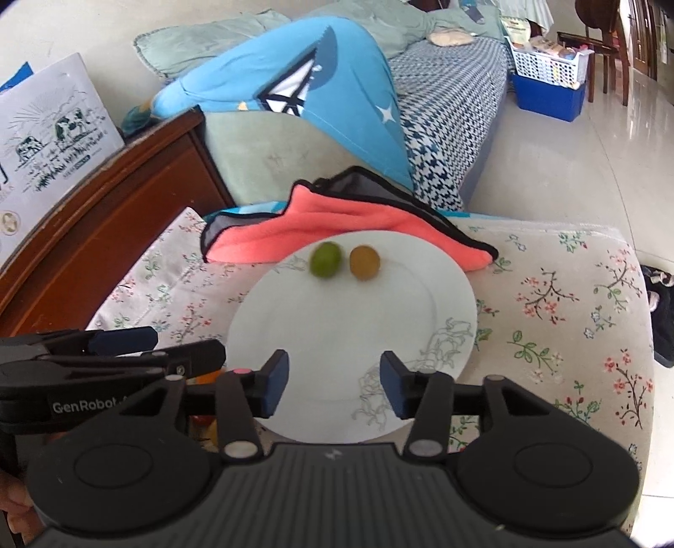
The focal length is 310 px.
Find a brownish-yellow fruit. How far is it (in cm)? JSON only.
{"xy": [365, 262], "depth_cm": 26.6}
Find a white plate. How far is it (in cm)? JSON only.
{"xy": [337, 329], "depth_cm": 25.0}
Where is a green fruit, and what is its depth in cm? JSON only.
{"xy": [325, 259], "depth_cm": 27.7}
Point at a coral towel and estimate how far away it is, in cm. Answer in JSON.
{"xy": [346, 224], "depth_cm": 31.7}
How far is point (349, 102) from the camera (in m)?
0.293
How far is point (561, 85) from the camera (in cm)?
94.9
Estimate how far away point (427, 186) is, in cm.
42.6
